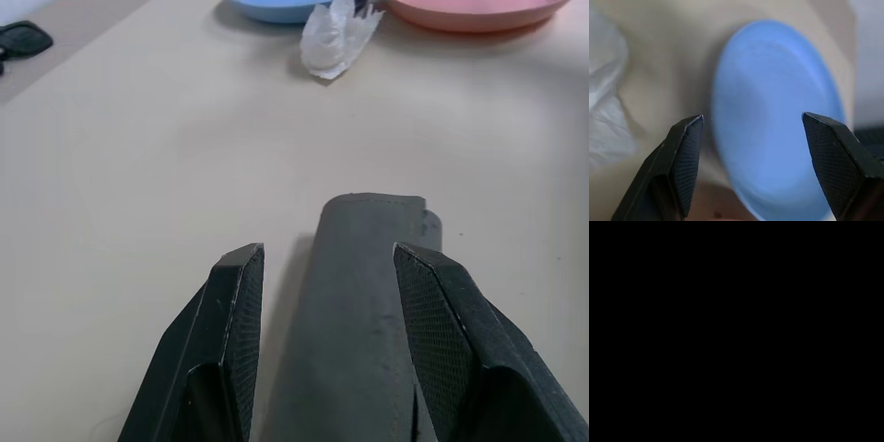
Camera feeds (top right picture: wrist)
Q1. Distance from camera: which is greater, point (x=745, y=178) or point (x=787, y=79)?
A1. It would be point (x=787, y=79).

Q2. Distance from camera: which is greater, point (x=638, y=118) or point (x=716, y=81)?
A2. It would be point (x=716, y=81).

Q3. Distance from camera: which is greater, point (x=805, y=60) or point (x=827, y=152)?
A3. It would be point (x=805, y=60).

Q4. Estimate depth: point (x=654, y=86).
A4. Somewhere near 4.7 inches.

